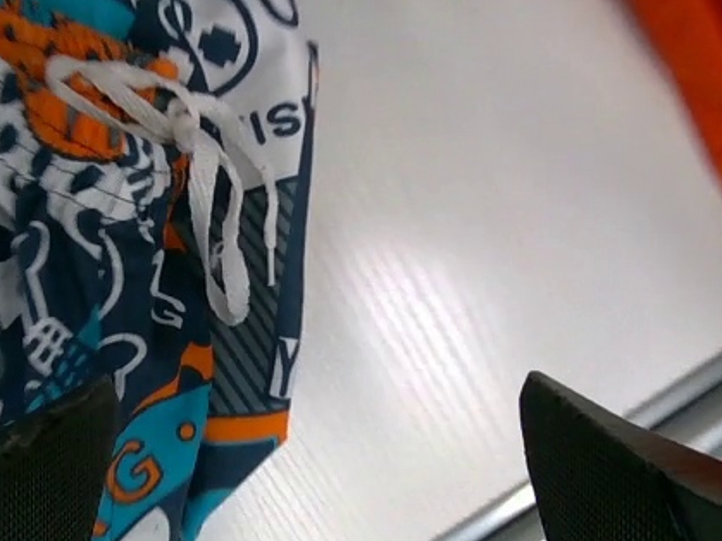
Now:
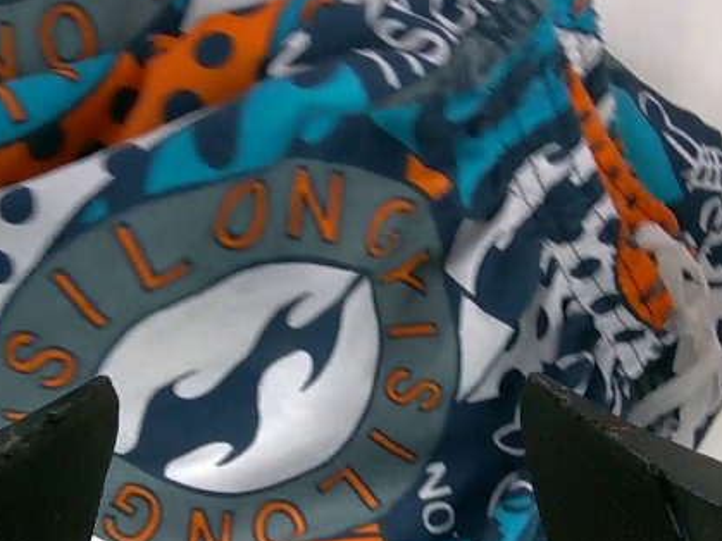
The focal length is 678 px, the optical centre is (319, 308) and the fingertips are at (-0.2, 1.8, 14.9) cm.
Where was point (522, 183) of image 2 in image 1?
out of view
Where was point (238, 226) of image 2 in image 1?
out of view
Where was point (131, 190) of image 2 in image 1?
out of view
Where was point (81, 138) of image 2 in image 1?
out of view
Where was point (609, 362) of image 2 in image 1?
[73, 216]
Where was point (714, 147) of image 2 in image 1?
out of view
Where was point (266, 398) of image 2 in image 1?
out of view
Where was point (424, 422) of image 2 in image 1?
out of view
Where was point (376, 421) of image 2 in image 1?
out of view
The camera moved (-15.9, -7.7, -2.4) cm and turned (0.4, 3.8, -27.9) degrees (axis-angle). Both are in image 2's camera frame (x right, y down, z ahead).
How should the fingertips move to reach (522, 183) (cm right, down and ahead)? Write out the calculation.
In image 1: out of view, so can't triangulate
Depth by eye ≈ 21.7 cm
Right of the camera = (x - centre x) · depth / focal length = (522 - 319) · 21.7 / 678 = 6.5 cm
Down from the camera = (y - centre y) · depth / focal length = (183 - 308) · 21.7 / 678 = -4.0 cm
Offset = (right, down, depth) - fingertips = (6.5, -4.0, 21.7) - (-0.2, 1.8, 14.9) = (6.7, -5.8, 6.8) cm
If I closed now, would that point be between the fingertips? no
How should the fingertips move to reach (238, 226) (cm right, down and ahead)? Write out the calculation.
In image 1: out of view, so can't triangulate
Depth by eye ≈ 17.7 cm
Right of the camera = (x - centre x) · depth / focal length = (238 - 319) · 17.7 / 678 = -2.1 cm
Down from the camera = (y - centre y) · depth / focal length = (226 - 308) · 17.7 / 678 = -2.1 cm
Offset = (right, down, depth) - fingertips = (-2.1, -2.1, 17.7) - (-0.2, 1.8, 14.9) = (-1.9, -3.9, 2.8) cm
If I closed now, would that point be between the fingertips? no
